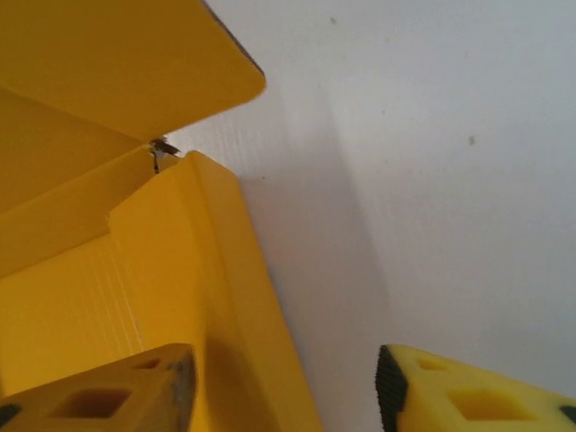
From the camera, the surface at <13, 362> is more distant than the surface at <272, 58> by 3.2 centimetres.
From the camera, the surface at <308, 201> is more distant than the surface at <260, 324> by 2.1 centimetres.
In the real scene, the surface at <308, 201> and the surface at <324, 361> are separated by 5.3 centimetres, point to point.
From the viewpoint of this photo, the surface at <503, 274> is 12.0 centimetres away.
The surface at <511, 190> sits 12.0 centimetres from the camera.
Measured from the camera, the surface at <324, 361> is 13.3 centimetres away.
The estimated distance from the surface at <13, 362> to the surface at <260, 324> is 12.7 centimetres.
